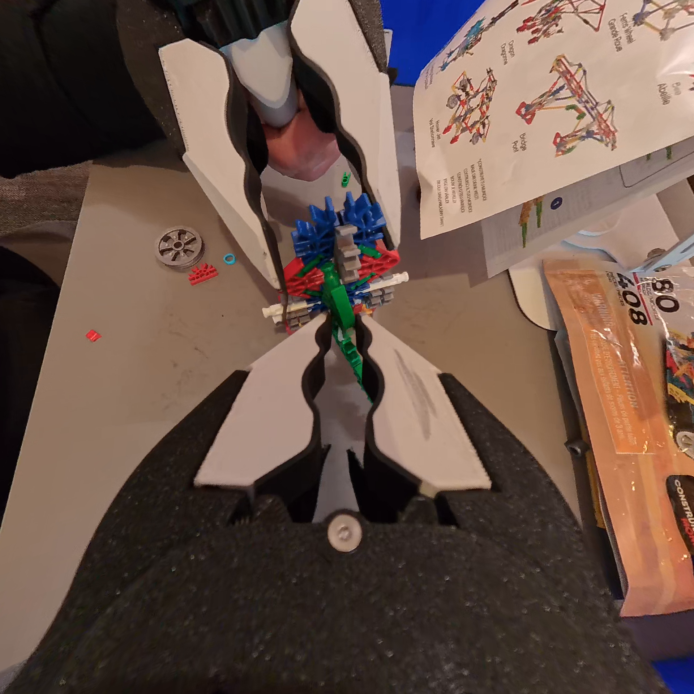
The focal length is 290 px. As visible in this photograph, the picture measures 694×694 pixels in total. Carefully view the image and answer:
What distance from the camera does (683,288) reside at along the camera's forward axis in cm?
25.2

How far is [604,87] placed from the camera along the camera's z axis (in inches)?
4.87

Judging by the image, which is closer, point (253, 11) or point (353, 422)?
point (253, 11)

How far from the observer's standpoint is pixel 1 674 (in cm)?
16.5

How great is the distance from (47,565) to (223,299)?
0.202m

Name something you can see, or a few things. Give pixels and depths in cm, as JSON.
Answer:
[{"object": "green rod", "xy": [349, 349], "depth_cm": 14.4}, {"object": "red connector", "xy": [203, 273], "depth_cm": 23.9}, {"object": "model", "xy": [337, 255], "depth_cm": 11.8}, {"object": "grey wheel", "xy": [179, 248], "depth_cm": 24.2}]

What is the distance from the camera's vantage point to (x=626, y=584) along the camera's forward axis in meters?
0.172

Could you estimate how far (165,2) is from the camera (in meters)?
0.112

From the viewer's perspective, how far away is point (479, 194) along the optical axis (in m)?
0.152

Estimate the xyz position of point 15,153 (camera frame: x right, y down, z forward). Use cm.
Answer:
(-28.4, -16.5, 24.9)

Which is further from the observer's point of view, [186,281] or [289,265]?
[186,281]

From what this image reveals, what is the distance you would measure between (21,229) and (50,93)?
312 mm

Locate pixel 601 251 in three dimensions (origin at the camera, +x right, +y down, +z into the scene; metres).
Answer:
(0.231, -0.087, 0.264)

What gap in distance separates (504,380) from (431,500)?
0.199 meters

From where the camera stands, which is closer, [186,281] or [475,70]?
[475,70]

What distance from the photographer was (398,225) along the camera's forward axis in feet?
0.401

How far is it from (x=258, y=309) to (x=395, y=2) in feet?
0.954

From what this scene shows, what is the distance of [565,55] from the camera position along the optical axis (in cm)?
13.7
